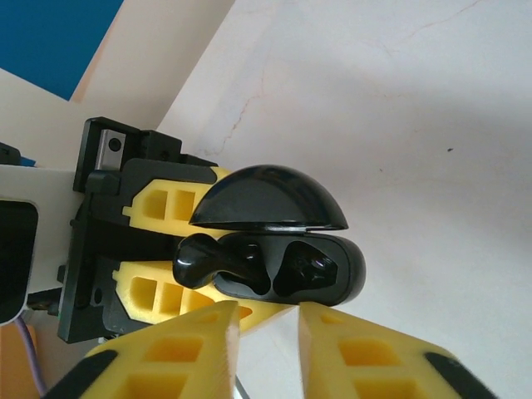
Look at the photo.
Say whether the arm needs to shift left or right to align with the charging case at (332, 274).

Right

